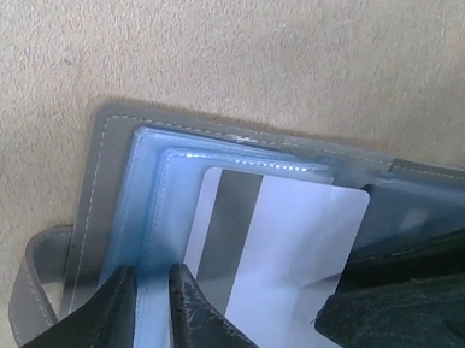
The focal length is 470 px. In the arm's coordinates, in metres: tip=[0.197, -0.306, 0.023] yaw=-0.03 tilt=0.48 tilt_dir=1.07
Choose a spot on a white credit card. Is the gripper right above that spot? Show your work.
White credit card: at (281, 252)
Spot straight below the gripper: (151, 271)
Gap right in the image ~ 0.043 m
Gap up in the image ~ 0.004 m
Image right, in the arm's axes = (cos(yaw), sin(yaw)) = (cos(-0.03), sin(-0.03)) = (1.000, -0.030)
Image up, in the arm's axes = (-sin(yaw), cos(yaw)) = (0.030, 1.000)
Move = gap right * image right + gap up * image up = 0.043 * (1.000, -0.030) + 0.004 * (0.030, 1.000) = (0.043, 0.003) m
Goal = tip + move = (0.197, -0.306) + (0.043, 0.003) = (0.240, -0.303) m
Length of the move = sqrt(0.043**2 + 0.003**2) = 0.043 m
Lined up (within 0.02 m)? 0.043 >= 0.02, so no
